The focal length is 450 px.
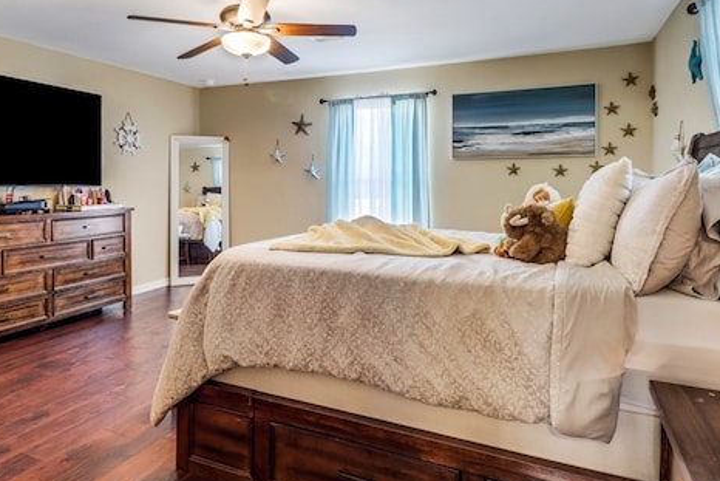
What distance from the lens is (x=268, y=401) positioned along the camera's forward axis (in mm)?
1770

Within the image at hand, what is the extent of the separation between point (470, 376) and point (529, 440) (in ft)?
0.82

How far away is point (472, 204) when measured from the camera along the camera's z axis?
462 cm

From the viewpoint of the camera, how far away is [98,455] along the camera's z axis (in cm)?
203

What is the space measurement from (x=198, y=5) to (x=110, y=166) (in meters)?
2.34

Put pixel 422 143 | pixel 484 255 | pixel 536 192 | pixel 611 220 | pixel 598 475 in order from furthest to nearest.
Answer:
pixel 422 143 → pixel 536 192 → pixel 484 255 → pixel 611 220 → pixel 598 475

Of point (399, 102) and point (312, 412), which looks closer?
point (312, 412)

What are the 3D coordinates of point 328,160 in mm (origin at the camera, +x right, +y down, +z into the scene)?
(-371, -927, 5058)

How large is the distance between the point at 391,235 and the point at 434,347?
79 centimetres

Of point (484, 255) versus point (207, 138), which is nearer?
point (484, 255)

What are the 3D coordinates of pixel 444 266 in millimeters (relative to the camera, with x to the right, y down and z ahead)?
(305, 92, 1676)

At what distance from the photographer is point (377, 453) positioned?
1.62 metres

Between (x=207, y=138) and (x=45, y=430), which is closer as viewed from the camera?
(x=45, y=430)

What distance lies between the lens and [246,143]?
5.45 meters

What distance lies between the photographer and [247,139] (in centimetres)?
544

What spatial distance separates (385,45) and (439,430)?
11.1ft

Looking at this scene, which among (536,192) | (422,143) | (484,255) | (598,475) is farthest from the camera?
(422,143)

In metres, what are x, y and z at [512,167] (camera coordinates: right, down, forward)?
(1.48, -0.72, 4.44)

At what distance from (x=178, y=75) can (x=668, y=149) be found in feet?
15.8

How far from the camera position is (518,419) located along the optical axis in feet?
4.62

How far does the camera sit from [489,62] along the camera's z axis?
4.44 m

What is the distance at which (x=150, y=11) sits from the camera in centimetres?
306

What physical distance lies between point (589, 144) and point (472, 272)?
331 centimetres
